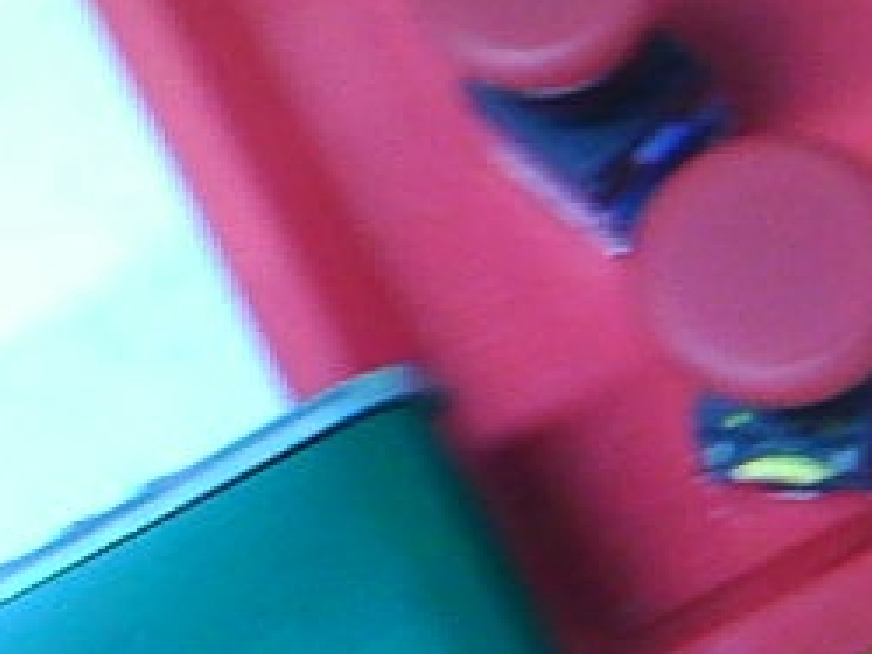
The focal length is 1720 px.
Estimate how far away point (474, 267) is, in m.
0.320
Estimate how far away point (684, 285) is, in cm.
23.1
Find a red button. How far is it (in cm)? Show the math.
Pixel: (775, 260)
Opposite edges: (736, 145), (821, 401)
Size in the image = sqrt((821 - 736)^2 + (401 - 145)^2) = 270 px
Real size: about 3.7 cm
Depth = focal length * real size / size in the image = 1720 * 3.7 / 270 = 23.6 cm
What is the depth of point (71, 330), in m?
0.342
